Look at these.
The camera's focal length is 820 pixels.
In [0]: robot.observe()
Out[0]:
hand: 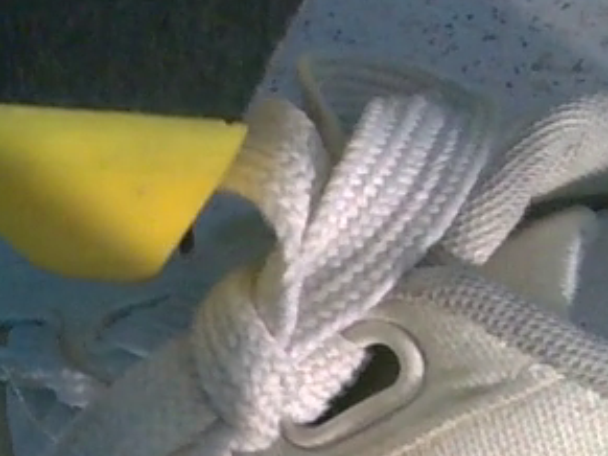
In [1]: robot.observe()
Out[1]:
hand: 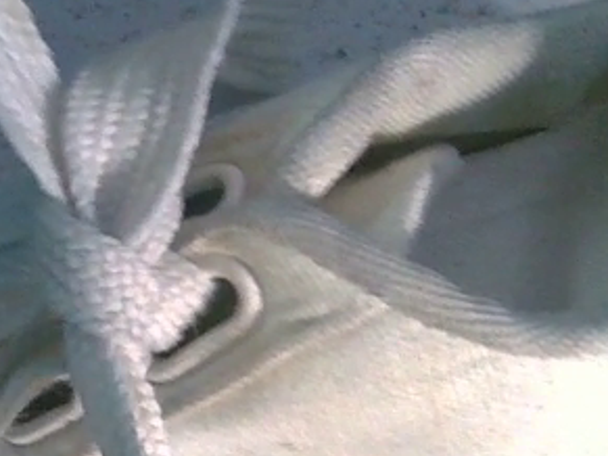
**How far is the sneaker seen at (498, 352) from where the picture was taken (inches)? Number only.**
4.0

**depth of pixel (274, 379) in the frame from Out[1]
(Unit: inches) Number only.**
4.2

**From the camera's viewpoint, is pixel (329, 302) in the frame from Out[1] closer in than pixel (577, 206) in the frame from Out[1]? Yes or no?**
Yes.

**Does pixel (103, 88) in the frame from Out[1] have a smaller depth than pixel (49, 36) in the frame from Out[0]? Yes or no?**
No.

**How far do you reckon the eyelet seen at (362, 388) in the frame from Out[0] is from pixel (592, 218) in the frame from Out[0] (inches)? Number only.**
1.8

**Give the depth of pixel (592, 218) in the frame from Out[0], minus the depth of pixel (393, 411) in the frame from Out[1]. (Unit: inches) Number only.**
1.0

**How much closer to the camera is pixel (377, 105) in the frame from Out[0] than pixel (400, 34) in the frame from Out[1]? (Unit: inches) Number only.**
4.6

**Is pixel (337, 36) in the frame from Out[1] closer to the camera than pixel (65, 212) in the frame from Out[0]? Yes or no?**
No.

